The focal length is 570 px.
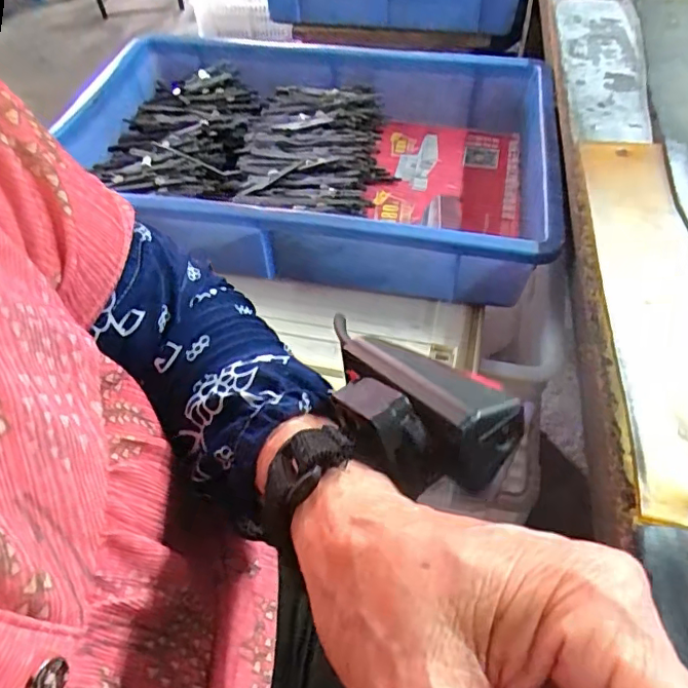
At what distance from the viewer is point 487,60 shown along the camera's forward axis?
0.563 m

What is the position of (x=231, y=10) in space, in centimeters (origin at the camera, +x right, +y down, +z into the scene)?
(-36.7, -108.8, 186.8)

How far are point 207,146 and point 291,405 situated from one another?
0.394 m

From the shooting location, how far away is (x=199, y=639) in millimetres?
247

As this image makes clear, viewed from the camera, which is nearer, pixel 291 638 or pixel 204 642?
pixel 204 642

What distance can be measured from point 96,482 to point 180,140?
42.1 centimetres

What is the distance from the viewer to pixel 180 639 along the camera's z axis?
23.8cm

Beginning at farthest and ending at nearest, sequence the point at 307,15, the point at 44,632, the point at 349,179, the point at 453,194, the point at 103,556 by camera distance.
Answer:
the point at 307,15
the point at 453,194
the point at 349,179
the point at 103,556
the point at 44,632

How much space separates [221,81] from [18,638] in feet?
1.821

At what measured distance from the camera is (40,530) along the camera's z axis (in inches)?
7.13

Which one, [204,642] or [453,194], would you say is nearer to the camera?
[204,642]

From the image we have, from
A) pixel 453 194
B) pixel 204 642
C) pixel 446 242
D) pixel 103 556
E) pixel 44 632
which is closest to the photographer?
pixel 44 632

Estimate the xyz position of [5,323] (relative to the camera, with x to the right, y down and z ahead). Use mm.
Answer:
(-106, -6, 179)

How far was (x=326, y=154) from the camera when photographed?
0.487 m

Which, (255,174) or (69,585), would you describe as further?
(255,174)

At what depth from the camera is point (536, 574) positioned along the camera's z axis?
0.414 ft

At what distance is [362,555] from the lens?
14.5 centimetres

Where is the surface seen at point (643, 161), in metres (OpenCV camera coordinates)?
(0.207, -0.126, 0.395)

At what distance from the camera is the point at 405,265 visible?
16.69 inches

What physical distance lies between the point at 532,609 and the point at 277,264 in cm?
38.5

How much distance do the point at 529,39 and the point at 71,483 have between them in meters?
0.813

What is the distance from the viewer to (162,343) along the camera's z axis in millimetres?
279

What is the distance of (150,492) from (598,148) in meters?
0.366
